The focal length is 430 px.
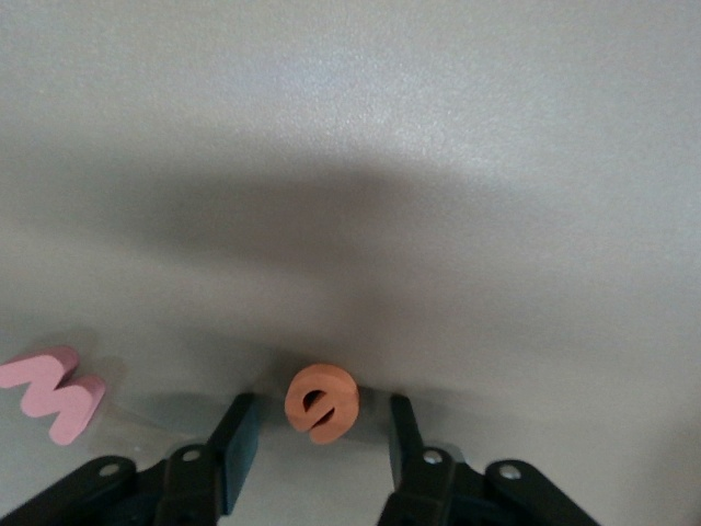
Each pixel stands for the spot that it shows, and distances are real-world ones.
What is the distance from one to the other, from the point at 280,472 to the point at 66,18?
0.547 feet

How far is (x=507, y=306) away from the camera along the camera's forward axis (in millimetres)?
145

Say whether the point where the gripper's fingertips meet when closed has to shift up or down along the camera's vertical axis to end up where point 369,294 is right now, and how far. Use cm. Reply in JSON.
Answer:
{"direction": "up", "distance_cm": 5.0}

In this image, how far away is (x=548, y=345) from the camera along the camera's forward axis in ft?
0.48

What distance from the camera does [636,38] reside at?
12.6 cm

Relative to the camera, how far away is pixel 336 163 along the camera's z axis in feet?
0.44

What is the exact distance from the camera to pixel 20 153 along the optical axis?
134 mm

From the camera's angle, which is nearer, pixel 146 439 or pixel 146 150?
pixel 146 150

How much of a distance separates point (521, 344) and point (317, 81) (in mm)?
111

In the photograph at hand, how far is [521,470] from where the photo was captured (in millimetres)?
104

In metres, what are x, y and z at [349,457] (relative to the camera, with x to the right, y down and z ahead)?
(-0.001, 0.072, 0.158)

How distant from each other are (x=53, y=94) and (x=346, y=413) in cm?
13.9

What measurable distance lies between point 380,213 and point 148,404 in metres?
0.11

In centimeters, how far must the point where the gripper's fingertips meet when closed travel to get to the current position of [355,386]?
2.6

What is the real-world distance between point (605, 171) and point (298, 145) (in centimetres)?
9.8

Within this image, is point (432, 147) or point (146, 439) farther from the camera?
point (146, 439)

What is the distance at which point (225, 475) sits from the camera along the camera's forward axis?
121 mm

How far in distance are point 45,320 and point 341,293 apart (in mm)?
104

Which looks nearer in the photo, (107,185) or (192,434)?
(107,185)

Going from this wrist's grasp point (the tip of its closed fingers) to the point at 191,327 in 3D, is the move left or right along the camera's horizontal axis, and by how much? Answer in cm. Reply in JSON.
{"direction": "left", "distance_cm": 4.6}

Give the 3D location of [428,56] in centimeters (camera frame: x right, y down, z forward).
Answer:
(2.3, -6.3, 12.7)

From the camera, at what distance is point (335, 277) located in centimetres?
14.3

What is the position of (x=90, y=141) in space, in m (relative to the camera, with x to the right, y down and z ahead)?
(-0.083, -0.039, 0.133)

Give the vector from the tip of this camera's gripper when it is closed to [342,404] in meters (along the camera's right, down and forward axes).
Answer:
(0.007, -0.011, -0.018)

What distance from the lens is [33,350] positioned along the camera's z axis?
14.9 cm
